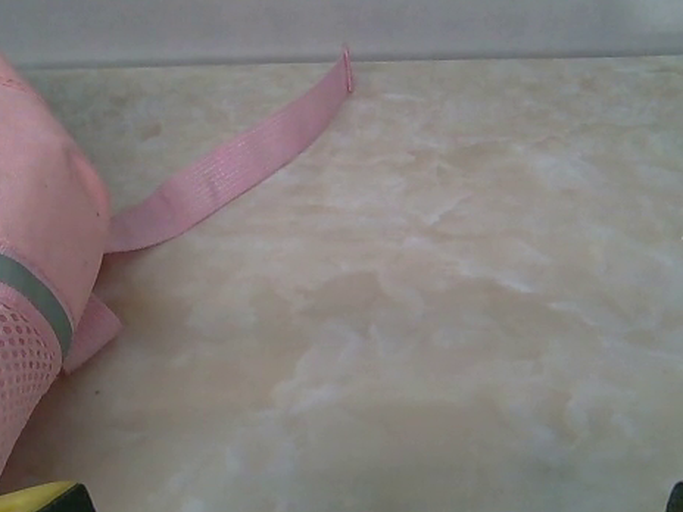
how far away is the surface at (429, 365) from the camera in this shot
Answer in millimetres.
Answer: 216 mm
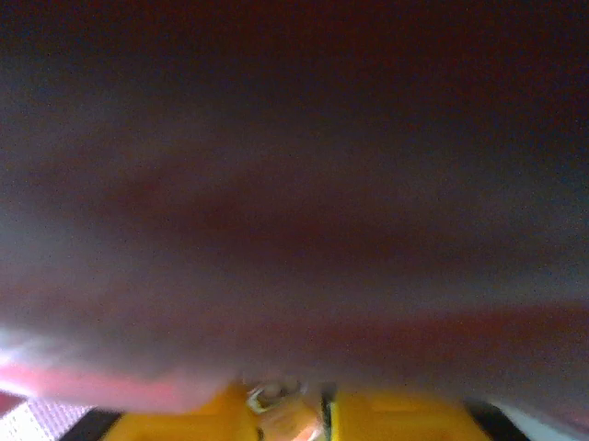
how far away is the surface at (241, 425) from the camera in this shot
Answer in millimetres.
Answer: 57 mm
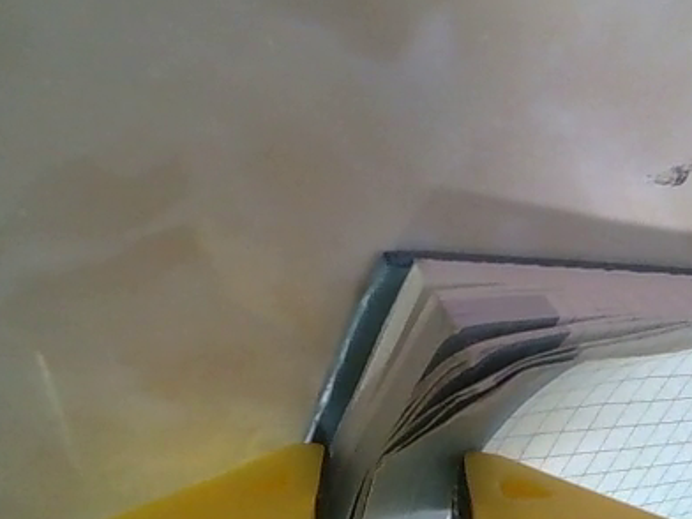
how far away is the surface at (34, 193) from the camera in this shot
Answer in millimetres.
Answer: 62 mm
